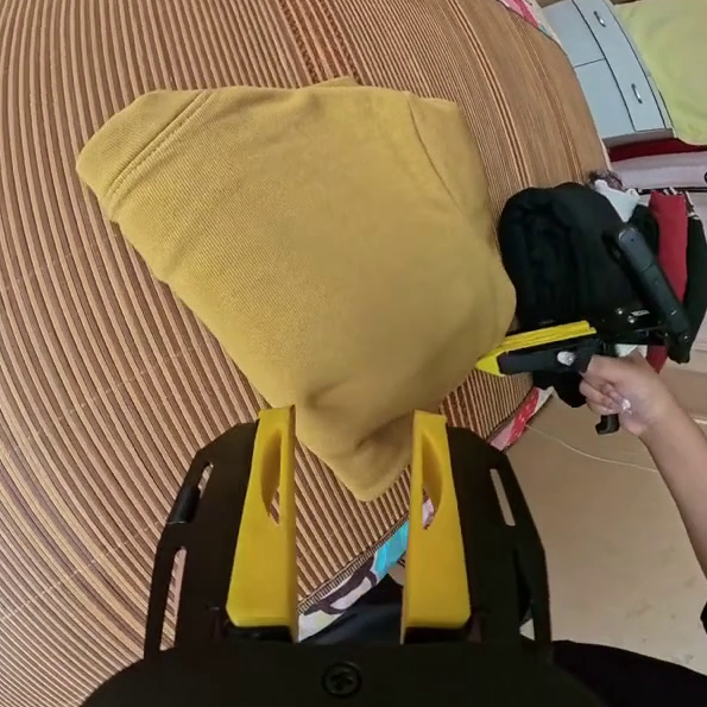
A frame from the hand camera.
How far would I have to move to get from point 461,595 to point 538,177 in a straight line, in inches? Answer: About 23.6 in apart.
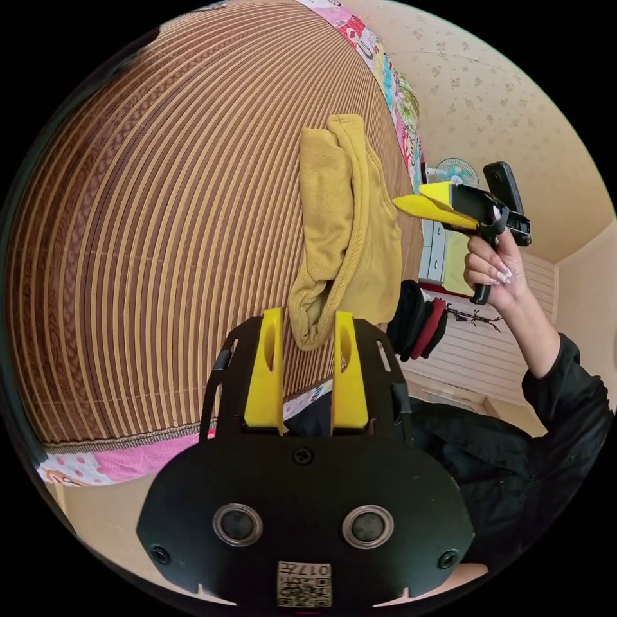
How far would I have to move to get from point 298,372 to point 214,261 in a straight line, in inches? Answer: About 7.0 in apart.
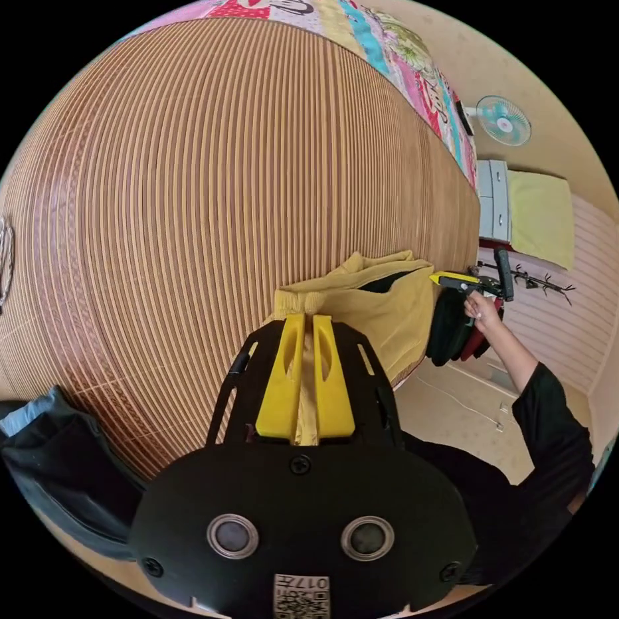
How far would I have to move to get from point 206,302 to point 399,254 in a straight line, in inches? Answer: About 12.9 in apart.
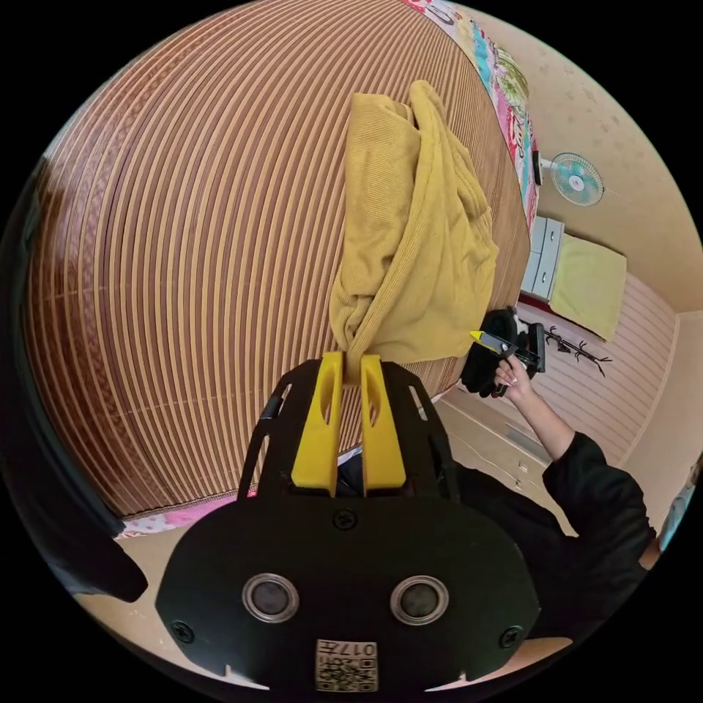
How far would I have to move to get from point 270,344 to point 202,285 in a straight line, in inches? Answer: About 2.8 in apart.
